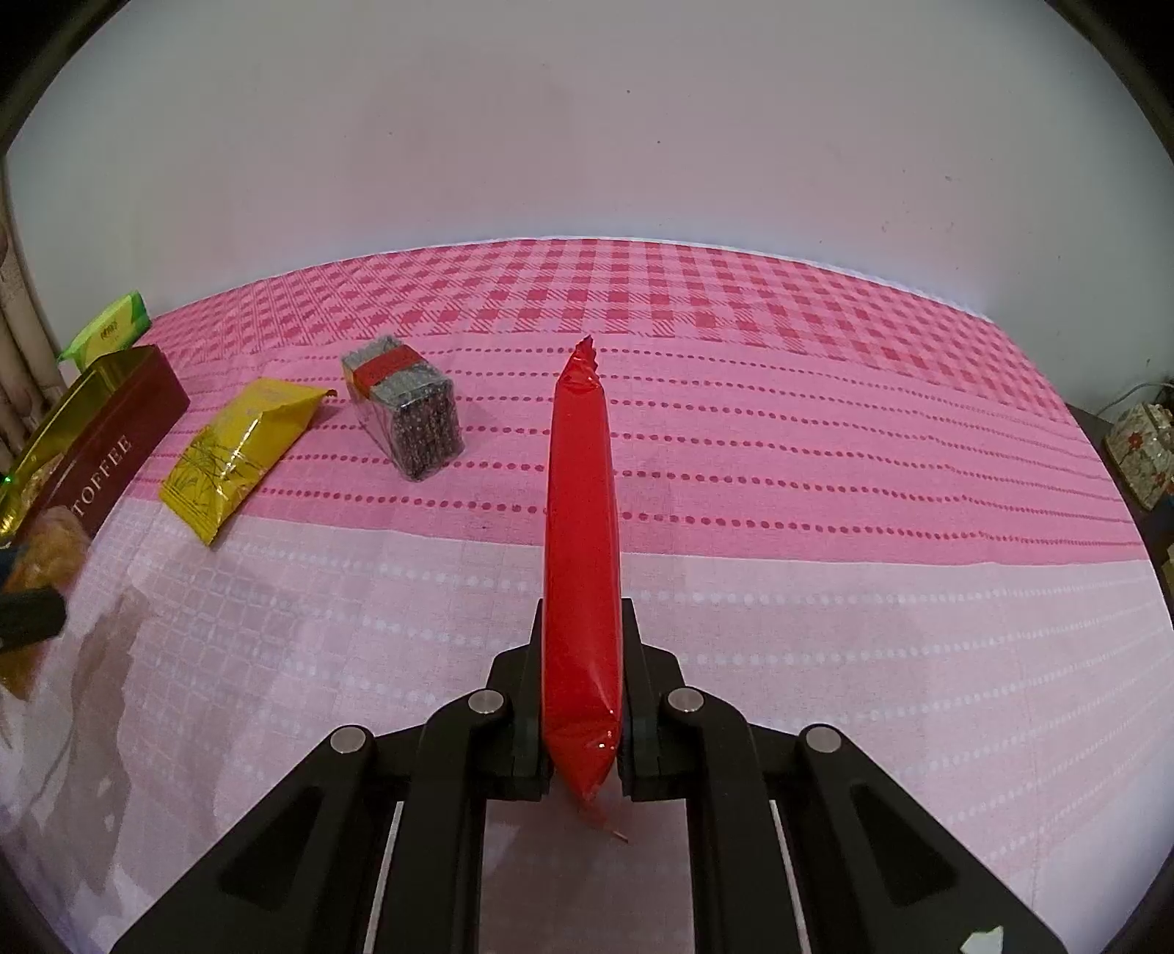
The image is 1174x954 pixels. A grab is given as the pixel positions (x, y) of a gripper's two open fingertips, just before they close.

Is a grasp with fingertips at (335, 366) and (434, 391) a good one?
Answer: No

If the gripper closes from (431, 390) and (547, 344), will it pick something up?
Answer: No

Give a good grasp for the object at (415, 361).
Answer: [[348, 402], [476, 437]]

